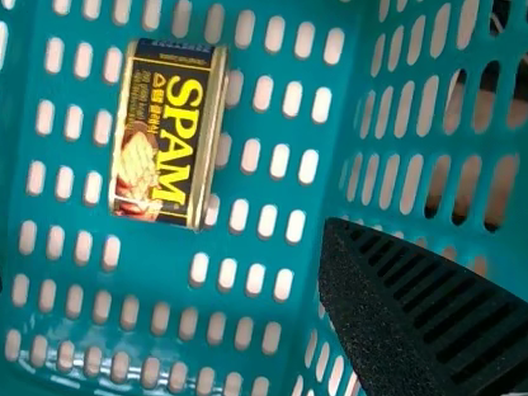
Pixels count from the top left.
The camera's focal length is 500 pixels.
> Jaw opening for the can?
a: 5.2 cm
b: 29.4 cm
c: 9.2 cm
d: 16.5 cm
a
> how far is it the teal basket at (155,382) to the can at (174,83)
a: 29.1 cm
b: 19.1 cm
b
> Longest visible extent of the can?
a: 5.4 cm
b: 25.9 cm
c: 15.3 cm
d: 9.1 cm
d
